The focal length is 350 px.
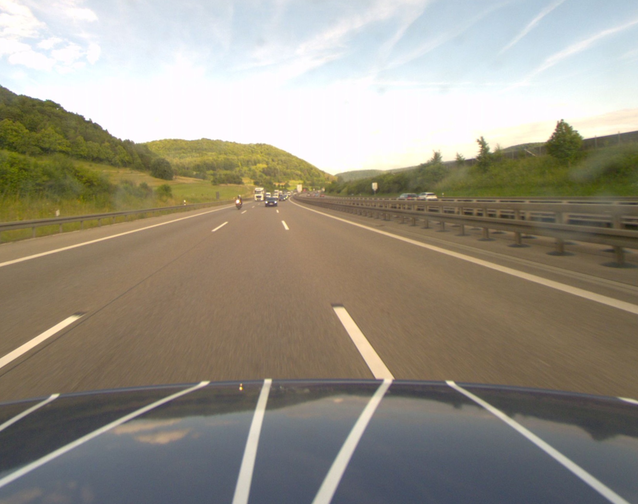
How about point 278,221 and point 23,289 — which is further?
point 278,221

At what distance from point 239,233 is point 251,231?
113cm

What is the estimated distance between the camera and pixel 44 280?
22.4 feet

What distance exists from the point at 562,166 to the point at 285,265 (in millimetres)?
51316

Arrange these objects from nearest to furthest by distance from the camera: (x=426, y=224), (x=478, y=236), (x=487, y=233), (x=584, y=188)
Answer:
(x=487, y=233) → (x=478, y=236) → (x=426, y=224) → (x=584, y=188)

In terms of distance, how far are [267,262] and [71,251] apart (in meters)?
6.84

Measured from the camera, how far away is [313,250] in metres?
10.8

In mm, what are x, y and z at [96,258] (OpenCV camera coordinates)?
(-6328, 232, 9336)

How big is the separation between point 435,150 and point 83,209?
71.2 m

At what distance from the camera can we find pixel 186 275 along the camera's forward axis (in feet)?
24.6

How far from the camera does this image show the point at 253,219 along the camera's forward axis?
980 inches

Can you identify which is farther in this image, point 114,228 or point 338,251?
point 114,228

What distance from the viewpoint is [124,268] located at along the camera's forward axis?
812 centimetres

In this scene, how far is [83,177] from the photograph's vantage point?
95.8ft

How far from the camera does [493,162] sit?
63130 millimetres

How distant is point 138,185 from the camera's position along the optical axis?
1674 inches

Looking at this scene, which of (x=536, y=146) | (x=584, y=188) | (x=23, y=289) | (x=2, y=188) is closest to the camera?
(x=23, y=289)

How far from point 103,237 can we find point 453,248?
13.7m

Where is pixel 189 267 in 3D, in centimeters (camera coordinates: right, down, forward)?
(-318, 38, 831)

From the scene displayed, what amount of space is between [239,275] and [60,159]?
2988 centimetres

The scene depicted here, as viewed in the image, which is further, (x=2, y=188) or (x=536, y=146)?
(x=536, y=146)

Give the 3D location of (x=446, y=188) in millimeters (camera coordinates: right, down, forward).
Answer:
(22233, -11797, 67130)

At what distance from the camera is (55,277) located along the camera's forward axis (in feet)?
23.4
